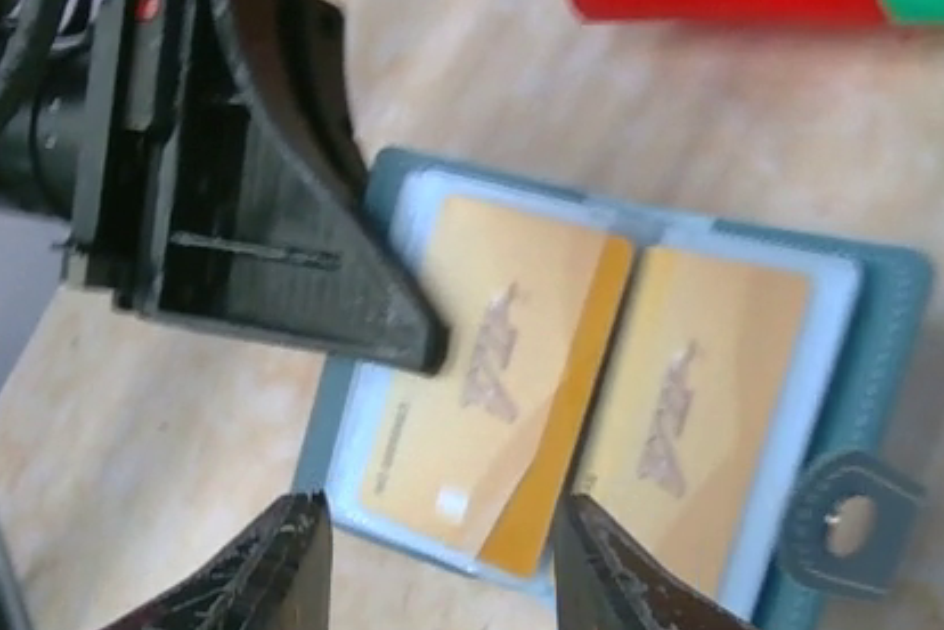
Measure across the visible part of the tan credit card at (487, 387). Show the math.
True size ≈ 8.1 cm
Opposite edges: (440, 541), (539, 218)
Size in pixels = sqrt((539 - 440)^2 + (541 - 218)^2) = 338 px
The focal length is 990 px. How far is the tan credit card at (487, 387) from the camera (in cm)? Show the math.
Depth = focal length * true size / size in pixels = 990 * 8.1 / 338 = 23.7 cm
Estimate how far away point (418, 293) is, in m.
0.244
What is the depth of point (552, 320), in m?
0.229
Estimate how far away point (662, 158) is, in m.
0.321
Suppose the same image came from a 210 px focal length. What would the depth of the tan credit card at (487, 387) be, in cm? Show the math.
Depth = focal length * true size / size in pixels = 210 * 8.1 / 338 = 5.0 cm
